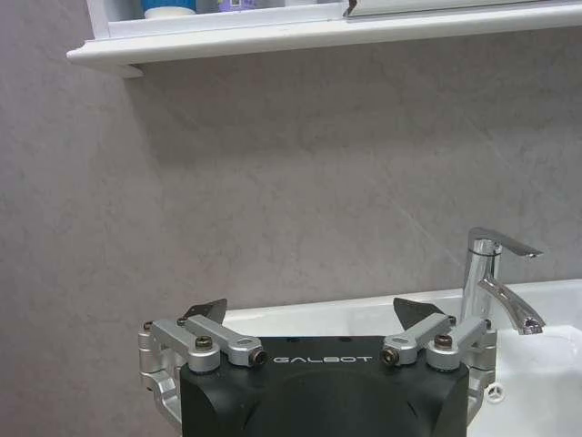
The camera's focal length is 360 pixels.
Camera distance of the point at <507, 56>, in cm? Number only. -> 49.7
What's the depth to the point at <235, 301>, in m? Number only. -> 0.586
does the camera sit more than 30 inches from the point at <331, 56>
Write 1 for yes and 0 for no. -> 0
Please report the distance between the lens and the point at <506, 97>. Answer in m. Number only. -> 0.512
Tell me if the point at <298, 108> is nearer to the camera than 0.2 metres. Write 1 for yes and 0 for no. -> 0
